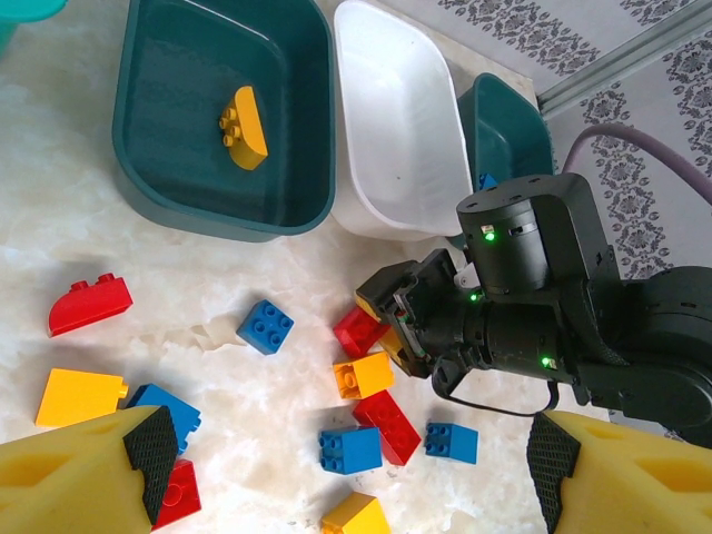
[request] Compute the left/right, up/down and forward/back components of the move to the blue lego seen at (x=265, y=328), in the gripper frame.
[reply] Left 2.6 inches / down 4.6 inches / forward 8.5 inches.
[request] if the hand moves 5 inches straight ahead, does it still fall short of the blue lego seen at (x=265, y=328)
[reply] Yes.
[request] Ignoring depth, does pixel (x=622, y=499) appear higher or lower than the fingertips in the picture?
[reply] Lower.
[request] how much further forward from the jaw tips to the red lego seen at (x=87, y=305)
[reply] 6.3 inches.
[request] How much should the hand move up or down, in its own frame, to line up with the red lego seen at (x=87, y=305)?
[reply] Down 2.5 inches.
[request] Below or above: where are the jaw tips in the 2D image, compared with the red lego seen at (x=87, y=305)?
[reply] Below.
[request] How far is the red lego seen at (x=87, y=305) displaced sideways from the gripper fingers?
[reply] Left 6.4 inches.
